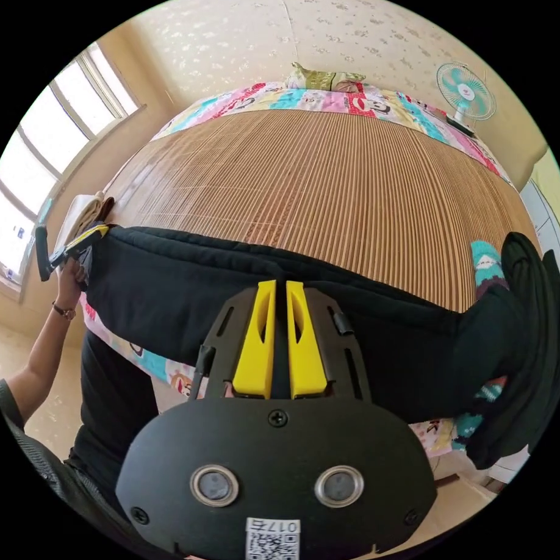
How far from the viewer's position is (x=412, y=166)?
10.60 inches

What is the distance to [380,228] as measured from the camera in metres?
0.234

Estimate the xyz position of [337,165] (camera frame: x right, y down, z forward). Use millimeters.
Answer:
(119, -236, 296)

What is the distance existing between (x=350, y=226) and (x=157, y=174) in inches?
24.00

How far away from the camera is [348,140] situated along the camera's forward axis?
327 mm

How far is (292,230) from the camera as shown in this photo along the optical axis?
10.08 inches

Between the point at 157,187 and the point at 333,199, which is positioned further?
the point at 157,187

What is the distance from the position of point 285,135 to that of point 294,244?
0.356 metres

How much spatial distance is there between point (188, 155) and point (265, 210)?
41.3cm

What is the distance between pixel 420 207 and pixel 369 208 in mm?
109

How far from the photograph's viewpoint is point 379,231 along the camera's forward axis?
23.2 cm

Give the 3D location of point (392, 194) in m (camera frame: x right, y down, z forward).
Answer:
(0.206, -0.158, 0.251)

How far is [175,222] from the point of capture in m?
0.309

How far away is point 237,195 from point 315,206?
0.151 m

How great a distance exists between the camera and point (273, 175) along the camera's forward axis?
0.309 metres

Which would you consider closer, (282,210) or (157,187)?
(282,210)

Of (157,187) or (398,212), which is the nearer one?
(398,212)

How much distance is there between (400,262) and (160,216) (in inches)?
19.17

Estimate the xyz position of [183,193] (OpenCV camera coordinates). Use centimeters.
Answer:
(-22.7, -20.6, 33.9)

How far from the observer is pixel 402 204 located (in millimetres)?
242

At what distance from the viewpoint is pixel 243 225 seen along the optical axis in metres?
0.276
